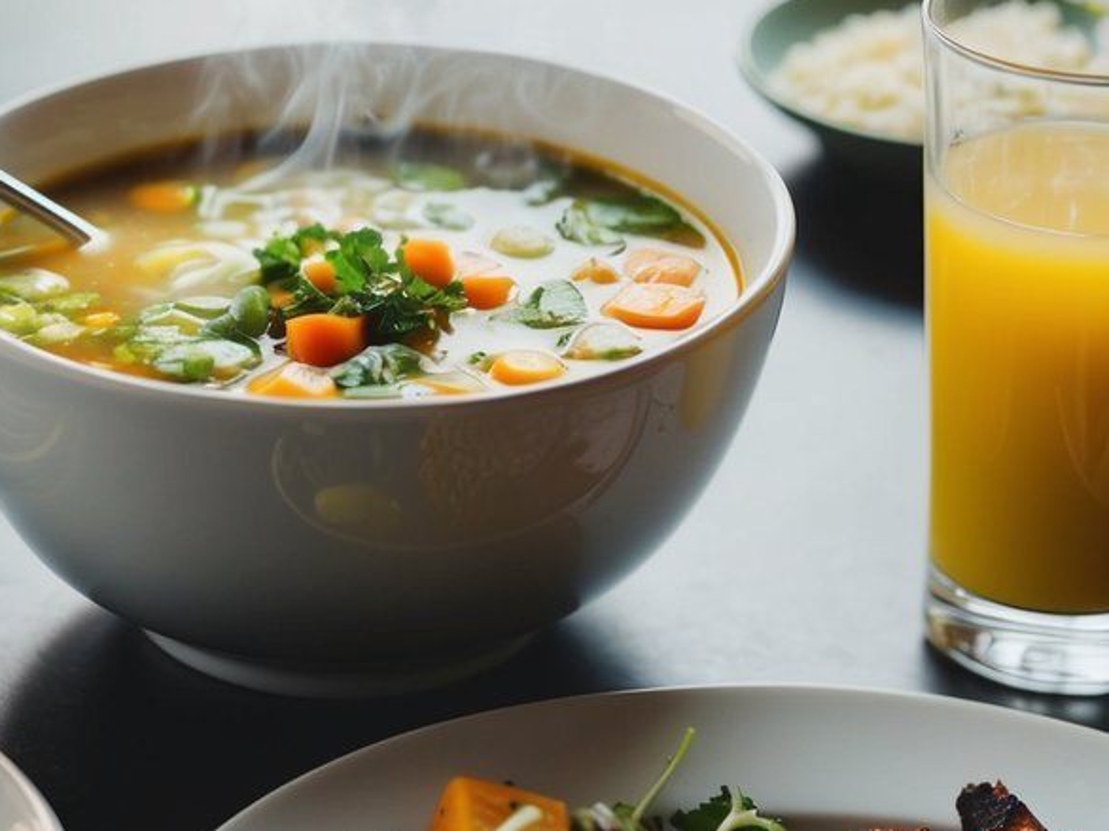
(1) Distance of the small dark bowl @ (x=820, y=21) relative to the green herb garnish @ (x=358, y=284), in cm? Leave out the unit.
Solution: 28.7
